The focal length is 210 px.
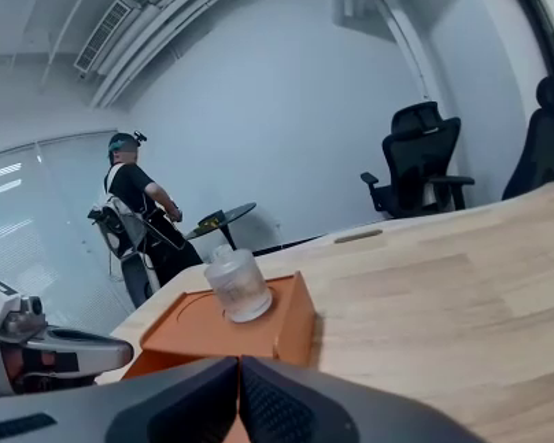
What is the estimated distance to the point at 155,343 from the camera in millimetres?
239

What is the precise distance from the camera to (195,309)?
0.307 meters

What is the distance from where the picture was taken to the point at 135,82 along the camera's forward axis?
7.062 ft

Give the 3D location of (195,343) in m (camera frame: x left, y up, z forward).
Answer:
(0.101, -0.155, 0.220)

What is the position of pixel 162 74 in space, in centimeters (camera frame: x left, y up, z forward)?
(128.2, 184.0, 205.5)

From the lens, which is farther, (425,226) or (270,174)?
(270,174)

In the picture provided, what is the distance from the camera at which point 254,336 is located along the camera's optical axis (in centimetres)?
20.6

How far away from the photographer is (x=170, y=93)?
6.933ft

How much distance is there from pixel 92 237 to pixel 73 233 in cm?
20.3

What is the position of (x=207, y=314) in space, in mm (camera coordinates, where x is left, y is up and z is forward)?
(103, -141, 280)

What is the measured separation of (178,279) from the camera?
719 mm

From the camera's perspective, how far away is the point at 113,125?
81.85 inches

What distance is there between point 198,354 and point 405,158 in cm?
135.9

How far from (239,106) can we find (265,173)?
2.449 ft

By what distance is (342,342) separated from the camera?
237 mm

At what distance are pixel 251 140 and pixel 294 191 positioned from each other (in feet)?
2.243

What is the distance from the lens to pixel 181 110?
2.156 meters

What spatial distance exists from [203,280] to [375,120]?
6.387ft

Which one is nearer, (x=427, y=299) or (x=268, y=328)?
(x=268, y=328)

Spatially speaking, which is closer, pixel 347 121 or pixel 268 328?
pixel 268 328

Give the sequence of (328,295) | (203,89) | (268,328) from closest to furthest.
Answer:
(268,328)
(328,295)
(203,89)

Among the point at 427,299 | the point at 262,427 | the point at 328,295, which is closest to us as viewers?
the point at 262,427

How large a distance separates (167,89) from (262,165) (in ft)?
4.911
